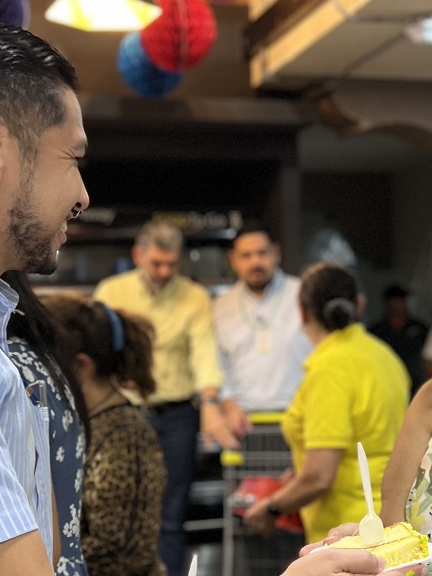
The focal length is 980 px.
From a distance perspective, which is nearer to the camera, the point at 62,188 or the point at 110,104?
the point at 62,188

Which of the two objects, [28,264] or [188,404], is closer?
[28,264]

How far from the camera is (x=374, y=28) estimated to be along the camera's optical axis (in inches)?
176

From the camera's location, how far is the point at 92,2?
361cm

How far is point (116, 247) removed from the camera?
6.55m

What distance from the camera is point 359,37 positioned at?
4.61 meters

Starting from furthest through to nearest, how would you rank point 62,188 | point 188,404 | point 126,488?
point 188,404 > point 126,488 > point 62,188

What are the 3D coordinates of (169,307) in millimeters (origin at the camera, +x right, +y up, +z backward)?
(-233, -105, -5011)

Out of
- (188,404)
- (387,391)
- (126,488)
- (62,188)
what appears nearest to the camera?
(62,188)

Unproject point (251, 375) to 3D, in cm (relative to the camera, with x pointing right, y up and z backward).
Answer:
(18, -45, -506)

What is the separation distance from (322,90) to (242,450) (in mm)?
2149

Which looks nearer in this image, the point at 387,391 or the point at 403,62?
the point at 387,391

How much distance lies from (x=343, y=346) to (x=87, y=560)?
111cm

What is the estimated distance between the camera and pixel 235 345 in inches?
200

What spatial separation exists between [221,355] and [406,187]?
510 cm

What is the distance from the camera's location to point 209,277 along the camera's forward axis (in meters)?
6.72

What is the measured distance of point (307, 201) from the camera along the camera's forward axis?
976 cm

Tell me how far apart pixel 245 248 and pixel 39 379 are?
10.6 ft

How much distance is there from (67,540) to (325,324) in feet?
4.56

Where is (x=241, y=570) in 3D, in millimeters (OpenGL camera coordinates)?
(117, -1322, -4477)

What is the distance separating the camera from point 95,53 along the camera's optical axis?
551 centimetres

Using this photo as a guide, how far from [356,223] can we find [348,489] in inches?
283

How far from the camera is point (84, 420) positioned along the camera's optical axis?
184cm
